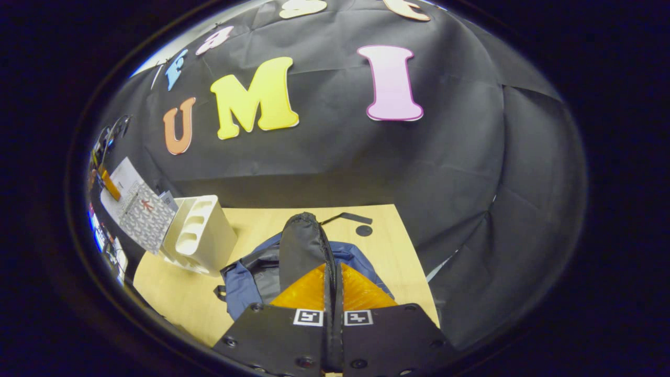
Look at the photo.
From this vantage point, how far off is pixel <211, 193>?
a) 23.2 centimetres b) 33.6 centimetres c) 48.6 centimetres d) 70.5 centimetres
d
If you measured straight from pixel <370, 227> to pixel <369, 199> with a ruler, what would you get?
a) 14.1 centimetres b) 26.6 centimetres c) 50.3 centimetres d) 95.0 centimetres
a
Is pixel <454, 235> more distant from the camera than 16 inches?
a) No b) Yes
b
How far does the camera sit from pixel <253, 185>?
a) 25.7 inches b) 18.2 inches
a
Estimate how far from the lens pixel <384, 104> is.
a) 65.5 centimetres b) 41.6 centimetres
b
